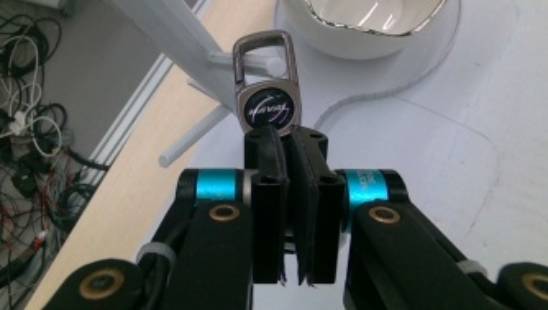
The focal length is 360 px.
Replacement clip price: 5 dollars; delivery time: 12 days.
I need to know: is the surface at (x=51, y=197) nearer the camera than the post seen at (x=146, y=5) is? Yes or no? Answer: No.
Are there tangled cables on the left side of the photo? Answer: Yes, there is a tangle of cables on the left.
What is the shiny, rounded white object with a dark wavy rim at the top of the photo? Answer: It looks like a white bowl.
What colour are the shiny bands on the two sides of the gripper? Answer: They are bright blue.
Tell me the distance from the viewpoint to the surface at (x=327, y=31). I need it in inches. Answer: It's roughly 10 inches from the lens.
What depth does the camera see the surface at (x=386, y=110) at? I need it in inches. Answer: It's 13 inches away.
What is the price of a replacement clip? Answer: 5 dollars
